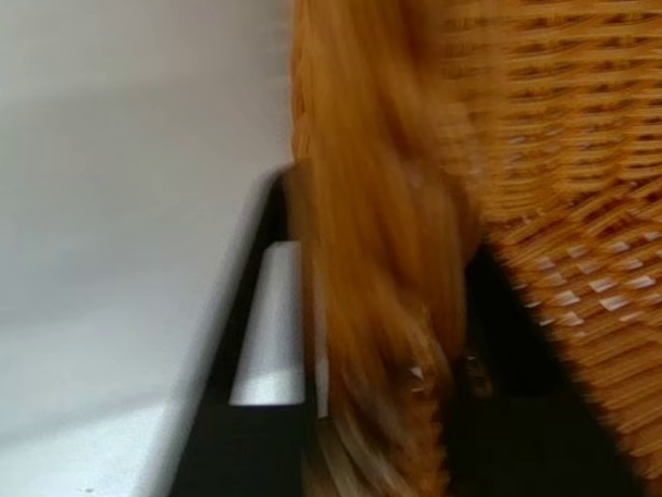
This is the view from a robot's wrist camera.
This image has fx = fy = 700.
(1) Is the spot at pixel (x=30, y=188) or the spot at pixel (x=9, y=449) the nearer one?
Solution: the spot at pixel (x=30, y=188)
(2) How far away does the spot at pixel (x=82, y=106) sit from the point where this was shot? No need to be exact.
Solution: around 16 centimeters
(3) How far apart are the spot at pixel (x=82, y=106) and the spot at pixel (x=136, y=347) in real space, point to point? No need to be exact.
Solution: around 8 centimeters
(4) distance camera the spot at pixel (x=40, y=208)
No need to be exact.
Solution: around 17 centimeters
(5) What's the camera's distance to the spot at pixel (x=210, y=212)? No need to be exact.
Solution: around 19 centimeters
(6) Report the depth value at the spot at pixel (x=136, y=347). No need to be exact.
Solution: around 21 centimeters
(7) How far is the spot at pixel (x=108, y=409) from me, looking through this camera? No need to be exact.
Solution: around 22 centimeters
